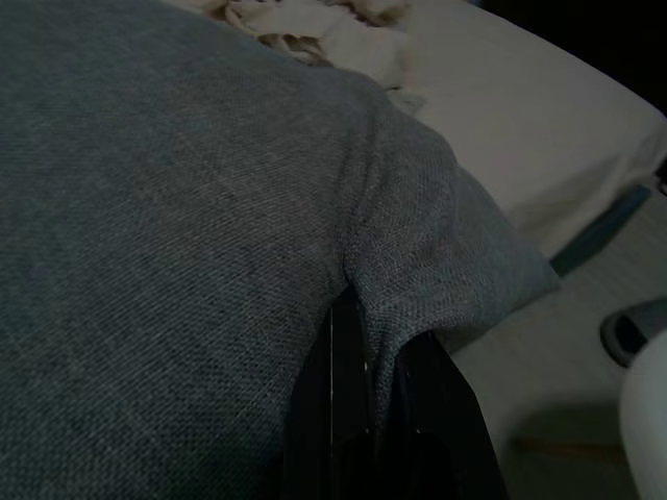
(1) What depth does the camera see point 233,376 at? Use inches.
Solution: Its depth is about 3.0 inches.
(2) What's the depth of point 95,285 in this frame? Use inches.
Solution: That's 3.0 inches.
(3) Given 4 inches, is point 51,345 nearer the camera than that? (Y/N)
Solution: Y
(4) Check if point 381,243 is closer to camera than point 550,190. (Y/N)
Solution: Y
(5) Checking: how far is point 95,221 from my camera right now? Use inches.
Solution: 3.4 inches.
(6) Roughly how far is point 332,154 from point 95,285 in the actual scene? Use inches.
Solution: About 2.8 inches apart.
